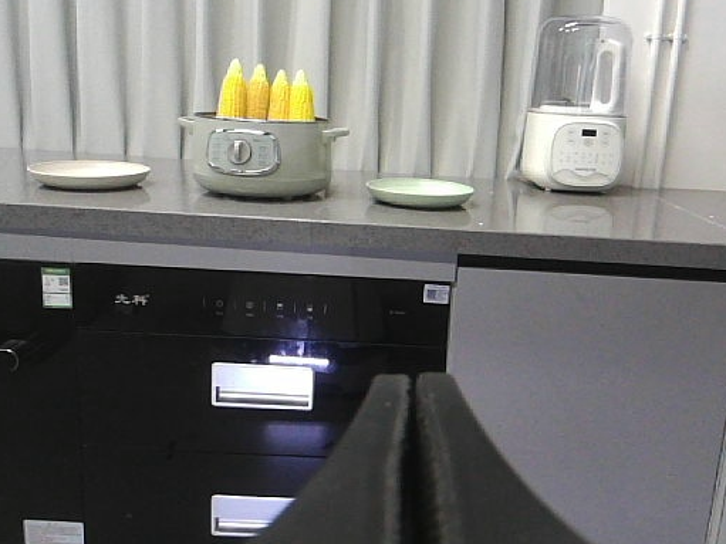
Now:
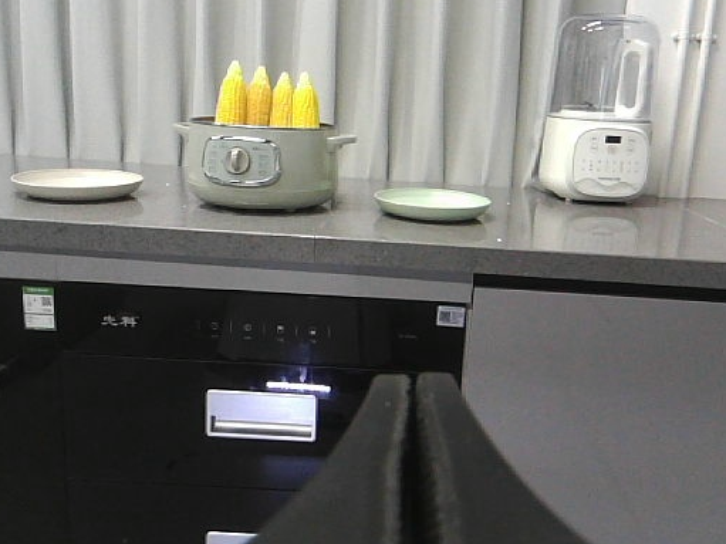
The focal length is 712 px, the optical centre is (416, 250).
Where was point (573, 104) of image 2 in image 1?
[552, 100]
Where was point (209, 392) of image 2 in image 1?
[214, 365]
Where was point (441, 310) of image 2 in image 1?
[427, 288]
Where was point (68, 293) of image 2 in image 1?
[83, 273]
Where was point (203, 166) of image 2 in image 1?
[207, 157]
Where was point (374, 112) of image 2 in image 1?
[365, 108]
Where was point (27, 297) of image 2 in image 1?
[46, 277]
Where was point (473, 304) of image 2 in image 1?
[457, 282]
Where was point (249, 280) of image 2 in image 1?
[251, 261]
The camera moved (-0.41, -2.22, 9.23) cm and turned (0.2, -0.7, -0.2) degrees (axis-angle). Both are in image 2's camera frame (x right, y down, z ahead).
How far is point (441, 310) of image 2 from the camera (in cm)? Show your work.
Same point in image 1: (427, 288)
Lens distortion: small
With the camera's turn undone = (427, 288) rotated by (-0.2, 0.7, 0.2) degrees = (436, 291)
Parallax in y = 291 - 310 = -19 px
Pixels from centre = 291 - 250 = 41 px
Depth = (focal length · move down - pixels from centre · move ahead) / parallax = (712 · (-2.22) - 41 · 9.23) / (-19) = (-1580.64 - 378.43) / (-19) = -1959.07 / (-19) = 103.1 cm
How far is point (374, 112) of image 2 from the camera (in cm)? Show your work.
Same point in image 1: (365, 108)
Lens distortion: small
With the camera's turn undone = (365, 108) rotated by (-0.2, 0.7, 0.2) degrees = (374, 111)
Parallax in y = 111 - 112 = -1 px, too small to triangulate
Estimated depth ≈ 157.6 cm
